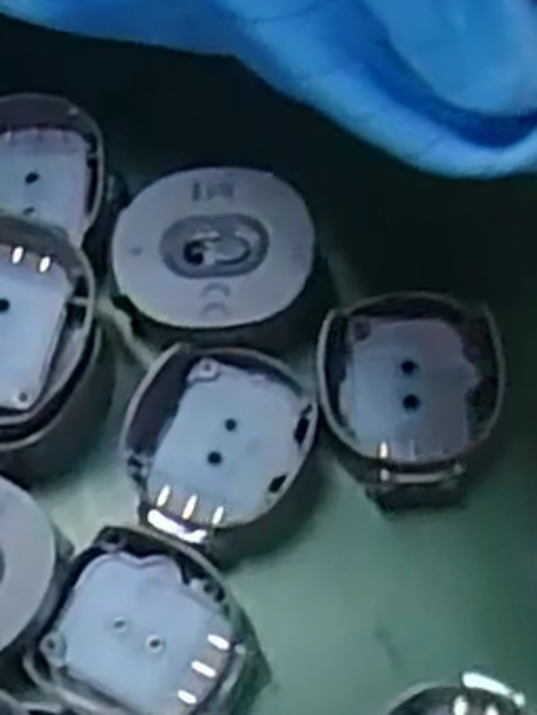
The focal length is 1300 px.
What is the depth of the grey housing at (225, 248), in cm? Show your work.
Edge pixels: (110, 247), (315, 247)
True size ≈ 2.9 cm
Size in the image = 315 - 110 = 205 px
Depth = focal length · true size / size in the image = 1300 · 2.9 / 205 = 18.4 cm
